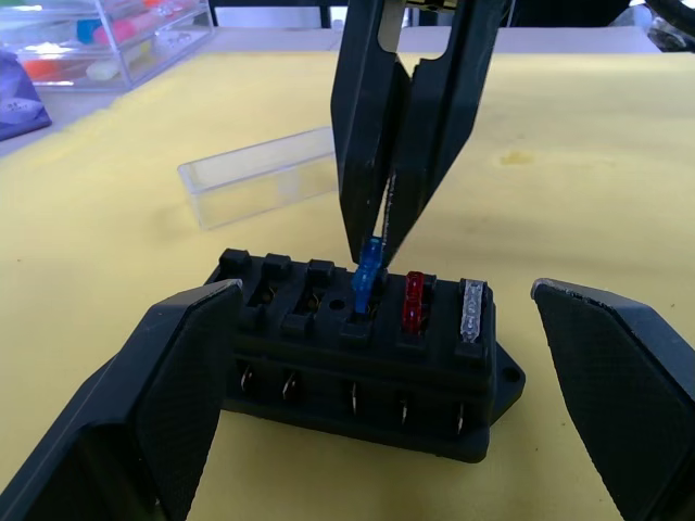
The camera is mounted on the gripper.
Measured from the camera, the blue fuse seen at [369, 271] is 11.7 centimeters away.
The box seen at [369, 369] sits 11.3 centimeters from the camera.
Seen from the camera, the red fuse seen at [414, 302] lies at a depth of 11.8 centimeters.
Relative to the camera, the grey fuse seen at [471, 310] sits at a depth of 11.5 centimeters.
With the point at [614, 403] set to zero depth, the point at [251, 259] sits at 7.3 centimeters.
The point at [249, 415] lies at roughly 13.1 centimeters from the camera.
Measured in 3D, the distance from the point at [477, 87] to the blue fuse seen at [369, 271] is 5.3 centimeters.
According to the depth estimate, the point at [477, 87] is 9.6 centimeters from the camera.
